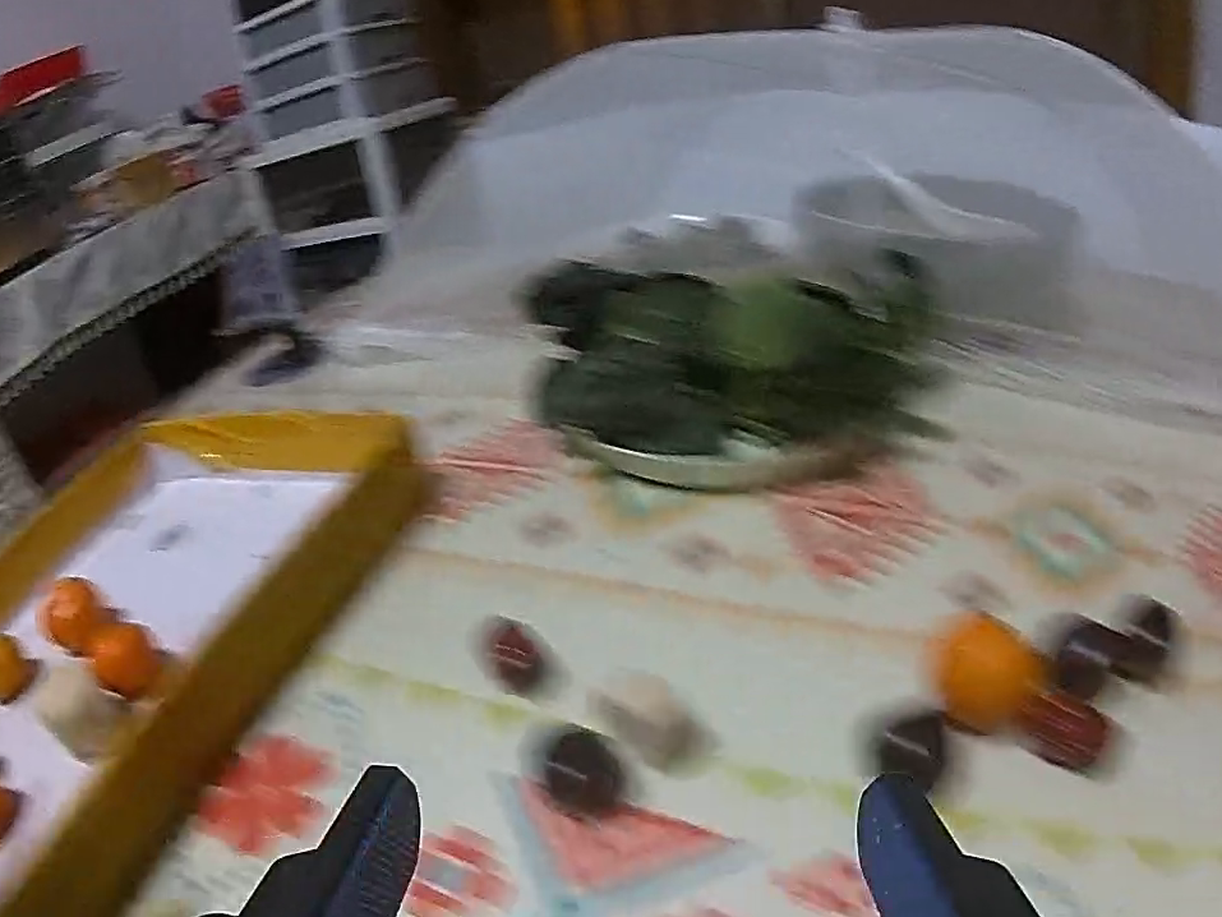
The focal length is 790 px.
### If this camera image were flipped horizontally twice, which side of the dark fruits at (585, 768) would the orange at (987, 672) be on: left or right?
Right.

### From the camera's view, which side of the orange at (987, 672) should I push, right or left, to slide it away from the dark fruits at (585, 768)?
Left.

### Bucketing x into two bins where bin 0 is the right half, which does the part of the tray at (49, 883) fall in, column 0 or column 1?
Column 1.

